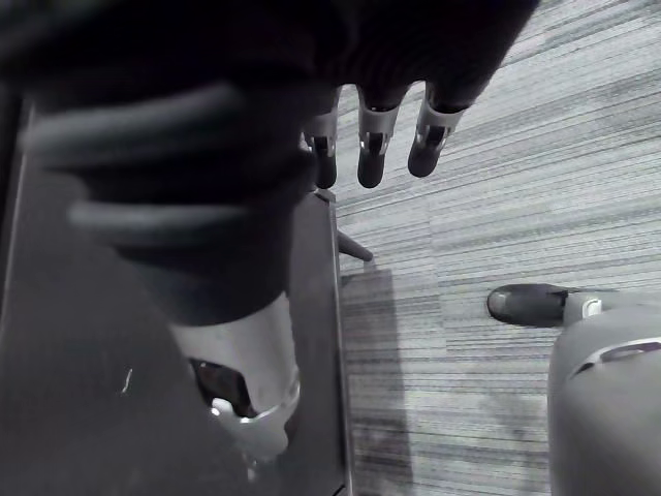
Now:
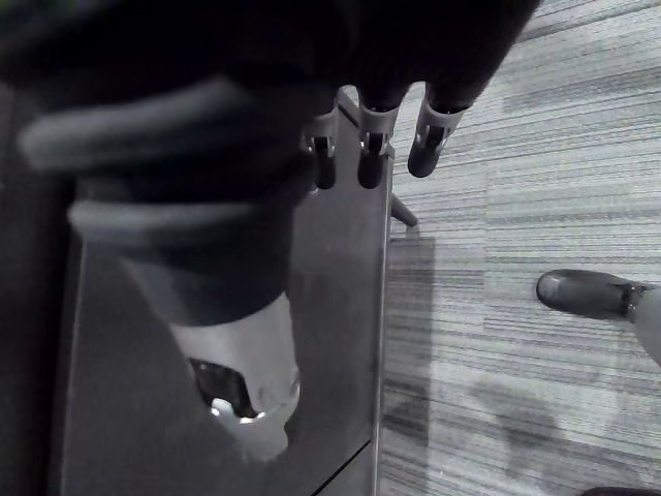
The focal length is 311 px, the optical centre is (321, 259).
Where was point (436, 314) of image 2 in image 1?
[402, 343]
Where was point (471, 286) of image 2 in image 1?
[430, 311]
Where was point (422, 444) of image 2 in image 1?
[407, 481]
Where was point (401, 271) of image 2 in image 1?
[363, 304]
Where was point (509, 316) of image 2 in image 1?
[468, 336]
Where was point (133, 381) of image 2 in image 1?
[61, 446]
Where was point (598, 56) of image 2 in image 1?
[505, 97]
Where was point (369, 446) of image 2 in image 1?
[343, 490]
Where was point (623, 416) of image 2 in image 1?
hidden
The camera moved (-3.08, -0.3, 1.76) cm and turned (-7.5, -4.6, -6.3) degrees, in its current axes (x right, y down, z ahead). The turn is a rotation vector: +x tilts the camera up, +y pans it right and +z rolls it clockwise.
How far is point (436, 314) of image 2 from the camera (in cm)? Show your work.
Same point in image 1: (402, 343)
Lens distortion: small
Without the rotation = (402, 343) rotated by (7.5, 4.6, 6.3) degrees = (419, 312)
Parallax in x = 419 - 436 = -17 px
Pixels from centre = 419 - 321 = 98 px
Depth = (focal length · move right - pixels from centre · move ahead) / parallax = (311 · (-3.08) - 98 · 1.76) / (-17) = (-957.88 - 172.48) / (-17) = -1130.36 / (-17) = 66.5 cm
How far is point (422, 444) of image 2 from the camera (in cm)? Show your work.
Same point in image 1: (407, 481)
Lens distortion: small
Without the rotation = (407, 481) rotated by (7.5, 4.6, 6.3) degrees = (405, 437)
Parallax in x = 405 - 422 = -17 px
Pixels from centre = 405 - 321 = 84 px
Depth = (focal length · move right - pixels from centre · move ahead) / parallax = (311 · (-3.08) - 84 · 1.76) / (-17) = (-957.88 - 147.84) / (-17) = -1105.72 / (-17) = 65.0 cm
